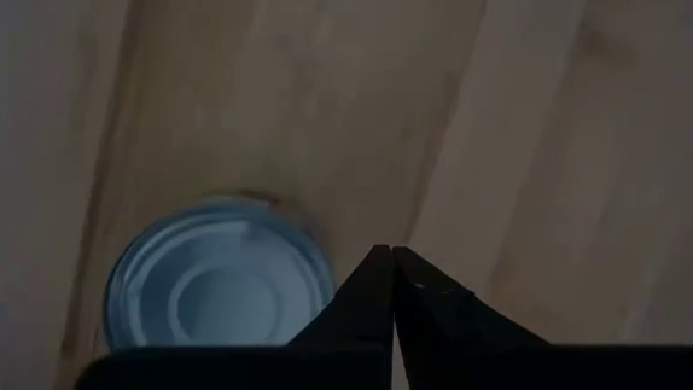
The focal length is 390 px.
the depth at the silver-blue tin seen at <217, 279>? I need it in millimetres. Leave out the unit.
166
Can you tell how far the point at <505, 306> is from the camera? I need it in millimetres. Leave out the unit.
195
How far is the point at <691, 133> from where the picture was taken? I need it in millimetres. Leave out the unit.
188
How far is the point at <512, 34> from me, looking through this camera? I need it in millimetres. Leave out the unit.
167
